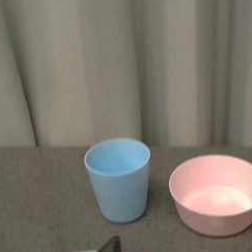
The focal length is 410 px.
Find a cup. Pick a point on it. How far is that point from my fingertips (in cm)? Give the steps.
Where the fingertips would meet: at (216, 247), depth ≈ 10.0 cm
Cup: at (118, 179), depth ≈ 45.6 cm
Forward = object depth - fingertip depth = 45.6 - 10.0 = 35.6 cm
Right of the fingertips ≈ -8.2 cm
Down from the fingertips ≈ 0.5 cm
Distance = √(forward² + right² + down²) = √(35.6² + (-8.2)² + 0.5²) = 36.5 cm
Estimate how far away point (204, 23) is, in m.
0.571
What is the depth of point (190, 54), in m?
0.584
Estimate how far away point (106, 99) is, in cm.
61.2
